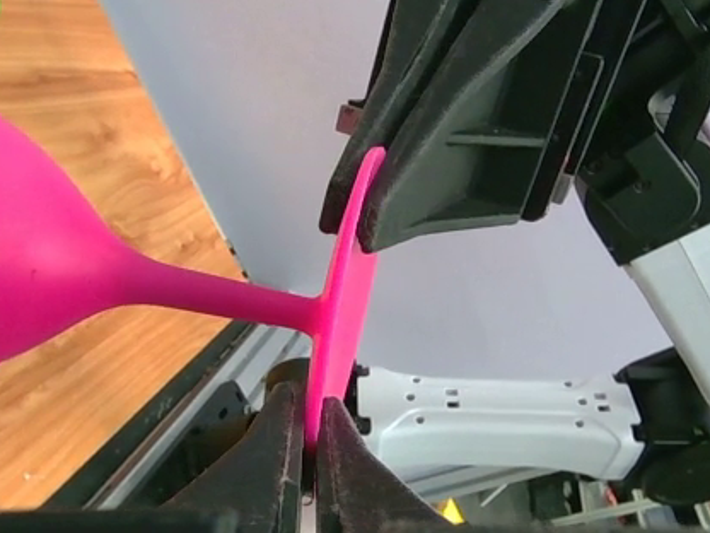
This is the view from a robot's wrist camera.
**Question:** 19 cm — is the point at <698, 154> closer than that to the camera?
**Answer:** No

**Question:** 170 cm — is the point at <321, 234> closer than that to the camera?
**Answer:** Yes

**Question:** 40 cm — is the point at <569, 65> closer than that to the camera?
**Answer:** Yes

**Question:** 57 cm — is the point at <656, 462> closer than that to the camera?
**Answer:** Yes

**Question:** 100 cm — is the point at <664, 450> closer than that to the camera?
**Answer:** Yes

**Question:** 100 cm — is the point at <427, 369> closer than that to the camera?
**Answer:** Yes

